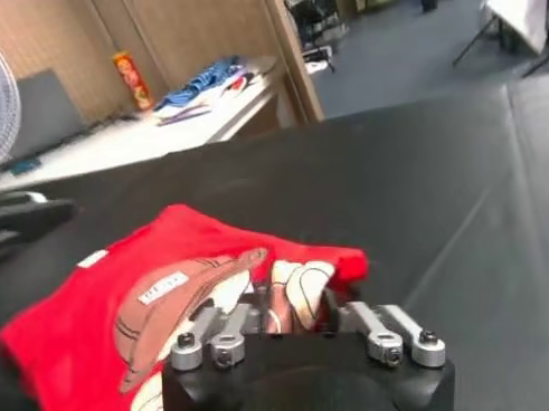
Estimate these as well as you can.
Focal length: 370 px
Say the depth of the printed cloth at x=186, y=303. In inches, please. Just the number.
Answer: 9.7
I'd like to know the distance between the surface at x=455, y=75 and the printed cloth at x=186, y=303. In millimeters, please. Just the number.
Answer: 2884
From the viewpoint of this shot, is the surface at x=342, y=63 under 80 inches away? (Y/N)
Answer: N
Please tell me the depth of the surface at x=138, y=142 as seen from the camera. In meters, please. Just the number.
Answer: 0.972
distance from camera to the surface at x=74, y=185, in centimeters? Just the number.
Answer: 82.3
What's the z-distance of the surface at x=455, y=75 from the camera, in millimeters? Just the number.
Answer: 2599
